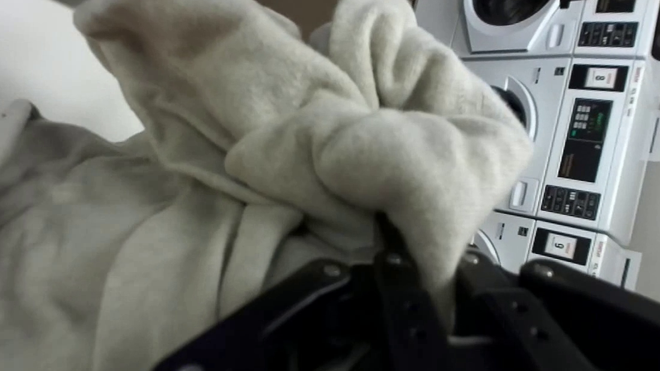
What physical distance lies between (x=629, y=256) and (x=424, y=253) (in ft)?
9.38

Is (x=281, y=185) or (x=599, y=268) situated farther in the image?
(x=599, y=268)

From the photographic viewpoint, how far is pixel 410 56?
17.5 cm

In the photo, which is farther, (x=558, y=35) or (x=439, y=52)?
(x=558, y=35)

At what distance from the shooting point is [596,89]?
1.88 meters

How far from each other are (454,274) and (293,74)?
0.09m

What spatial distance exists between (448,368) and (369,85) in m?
0.12

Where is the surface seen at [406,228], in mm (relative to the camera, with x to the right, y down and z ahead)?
(23, 13, 133)

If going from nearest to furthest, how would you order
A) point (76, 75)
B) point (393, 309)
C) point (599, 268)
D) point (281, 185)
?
point (393, 309)
point (281, 185)
point (76, 75)
point (599, 268)

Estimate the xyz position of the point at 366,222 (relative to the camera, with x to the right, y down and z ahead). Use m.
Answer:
(0.012, 0.013, 0.152)

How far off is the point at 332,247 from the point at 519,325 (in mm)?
76

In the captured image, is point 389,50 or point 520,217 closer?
point 389,50

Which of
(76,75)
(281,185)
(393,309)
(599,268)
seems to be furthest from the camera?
(599,268)

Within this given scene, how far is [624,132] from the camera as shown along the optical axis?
182.1cm

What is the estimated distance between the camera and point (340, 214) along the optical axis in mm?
152

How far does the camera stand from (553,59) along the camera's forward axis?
198.7 centimetres

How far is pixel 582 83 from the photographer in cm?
191.3

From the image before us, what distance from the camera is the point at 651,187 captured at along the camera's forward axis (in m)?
2.40

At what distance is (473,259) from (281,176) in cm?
6.8

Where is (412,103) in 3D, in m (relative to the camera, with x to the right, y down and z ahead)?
(0.033, -0.033, 0.177)

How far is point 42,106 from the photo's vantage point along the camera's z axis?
43.6cm

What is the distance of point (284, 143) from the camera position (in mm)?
150

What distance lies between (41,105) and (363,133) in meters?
0.42
